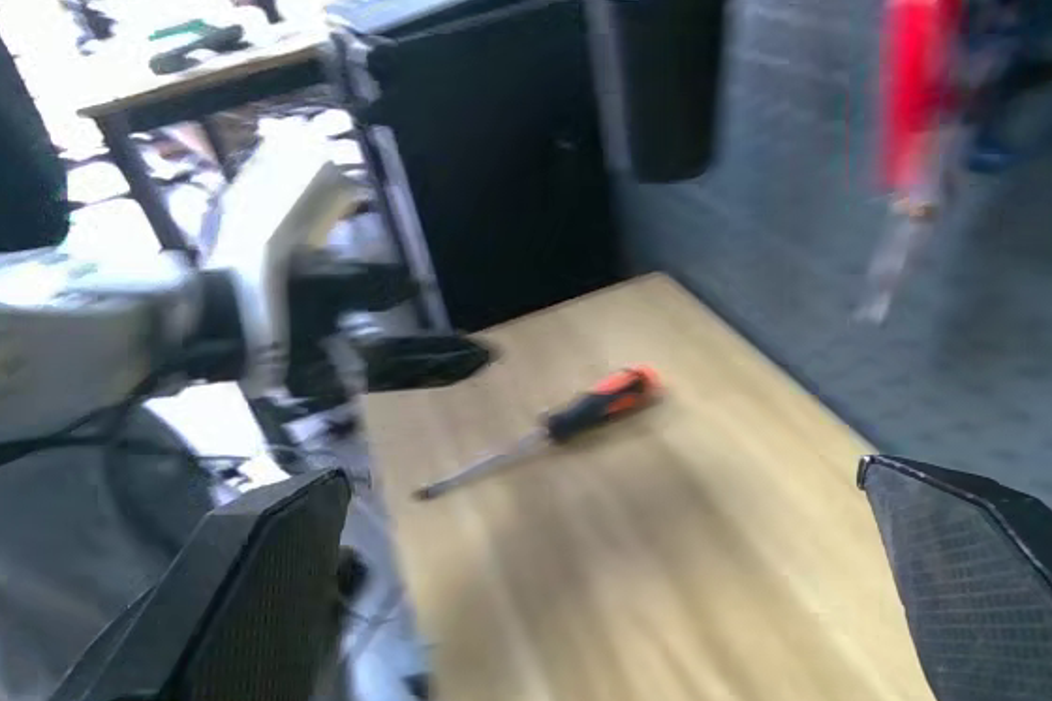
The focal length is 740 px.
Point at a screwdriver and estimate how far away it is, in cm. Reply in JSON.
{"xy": [626, 391], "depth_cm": 50.2}
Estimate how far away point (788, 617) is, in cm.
36.0
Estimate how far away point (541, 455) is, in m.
0.487
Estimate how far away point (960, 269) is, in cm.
32.0
